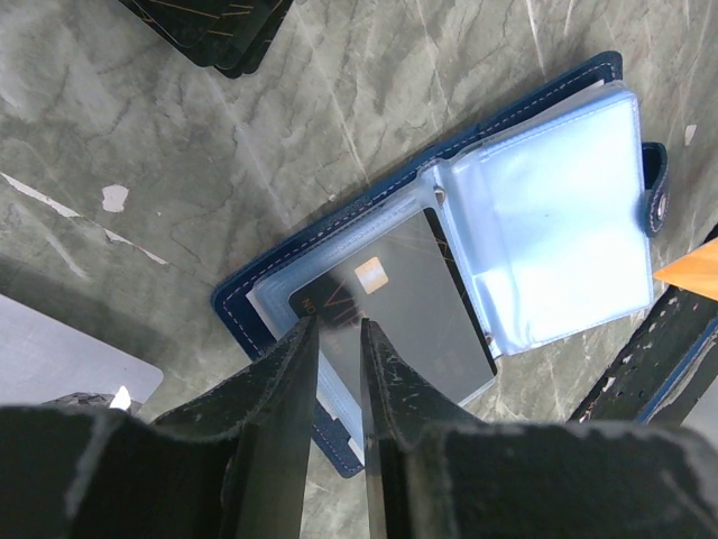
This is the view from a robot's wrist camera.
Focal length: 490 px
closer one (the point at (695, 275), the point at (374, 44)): the point at (374, 44)
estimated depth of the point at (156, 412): 148 millimeters
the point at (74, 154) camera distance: 113 millimeters
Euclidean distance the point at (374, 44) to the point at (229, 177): 56 millimeters
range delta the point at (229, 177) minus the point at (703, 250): -49 millimeters
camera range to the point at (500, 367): 223 millimeters
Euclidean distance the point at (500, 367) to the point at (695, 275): 87 millimeters
